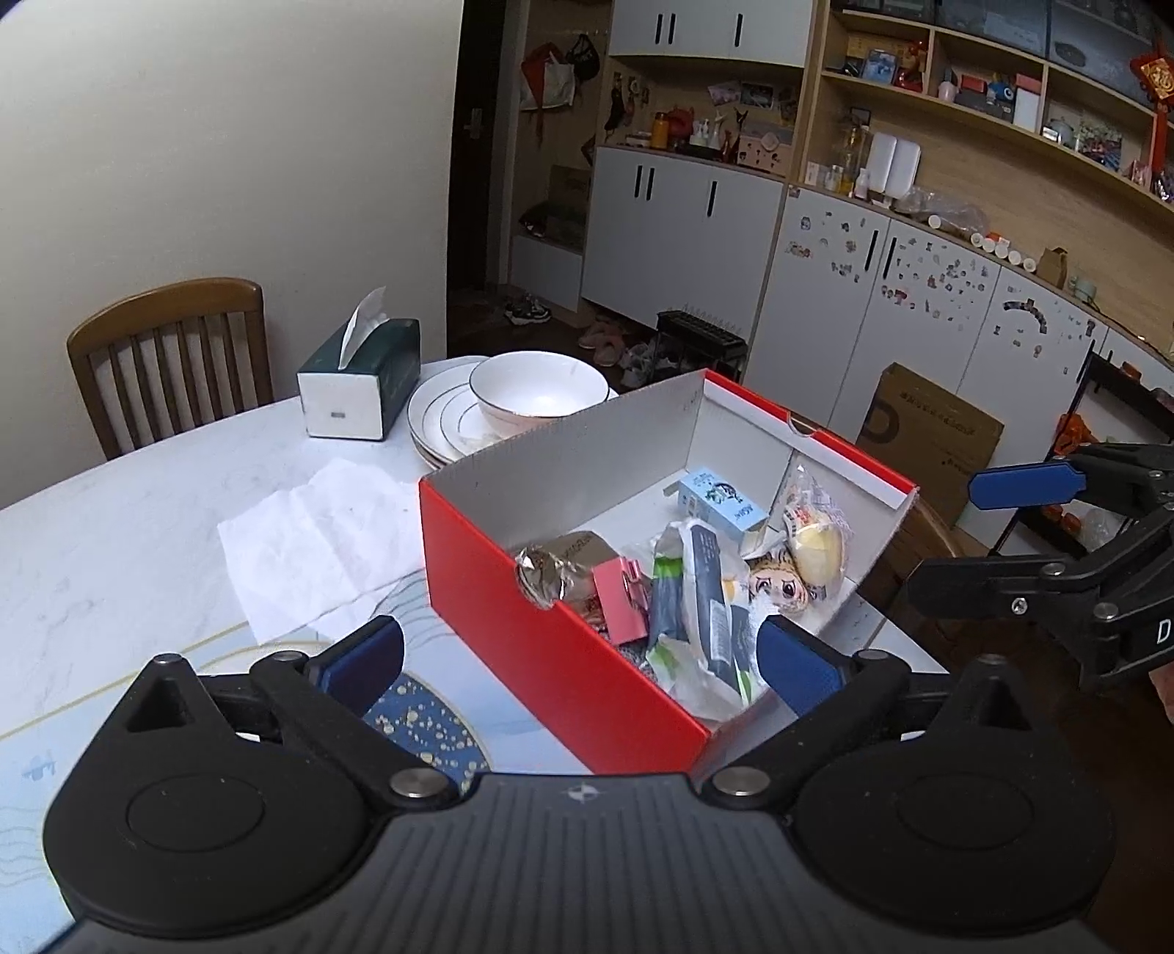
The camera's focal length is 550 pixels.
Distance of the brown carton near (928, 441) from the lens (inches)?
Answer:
58.2in
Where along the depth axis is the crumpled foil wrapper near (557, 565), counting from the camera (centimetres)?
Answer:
34.5cm
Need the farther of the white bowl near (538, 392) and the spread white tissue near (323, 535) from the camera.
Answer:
the white bowl
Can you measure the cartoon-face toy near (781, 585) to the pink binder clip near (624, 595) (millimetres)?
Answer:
127mm
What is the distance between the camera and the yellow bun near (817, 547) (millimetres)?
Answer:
364mm
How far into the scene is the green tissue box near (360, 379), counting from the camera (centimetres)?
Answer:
46.8cm
